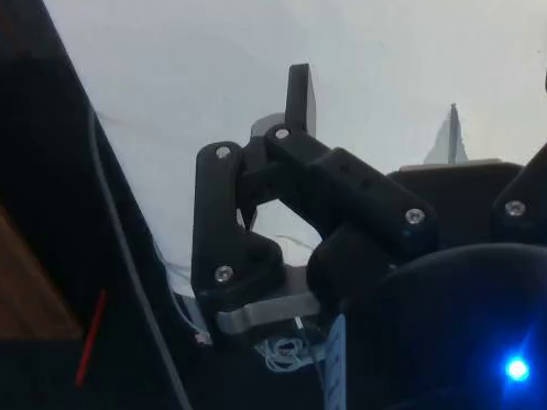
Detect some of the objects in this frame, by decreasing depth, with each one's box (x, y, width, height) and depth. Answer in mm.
1. red stick: [75, 289, 31, 98], 1176 mm
2. coiled white cable: [255, 336, 70, 38], 1075 mm

